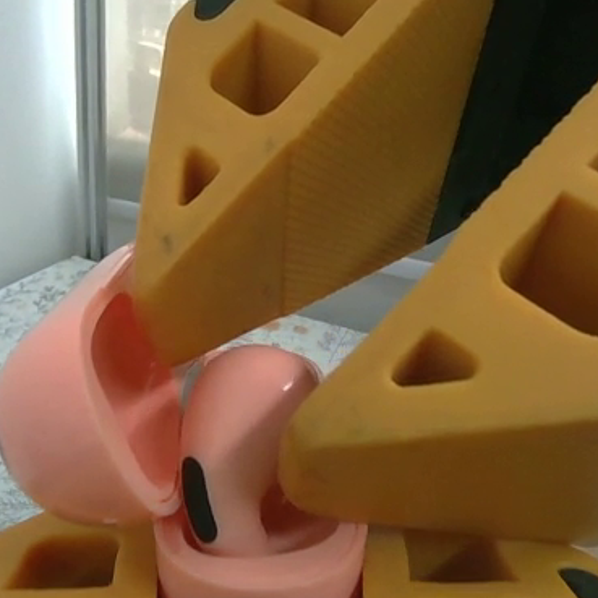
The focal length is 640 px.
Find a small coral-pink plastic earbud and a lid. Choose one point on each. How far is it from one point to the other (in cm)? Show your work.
Small coral-pink plastic earbud: pixel (250, 388), depth ≈ 6.3 cm
Lid: pixel (85, 396), depth ≈ 5.6 cm
Gap across the image ≈ 1.5 cm
Depth gap = 6.3 − 5.6 = 0.7 cm
Straight-line distance = √(gap across the image² + depth gap²) = √(1.5² + 0.7²) = 1.7 cm
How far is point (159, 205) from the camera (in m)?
0.07
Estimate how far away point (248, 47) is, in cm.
7.5
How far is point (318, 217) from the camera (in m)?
0.08
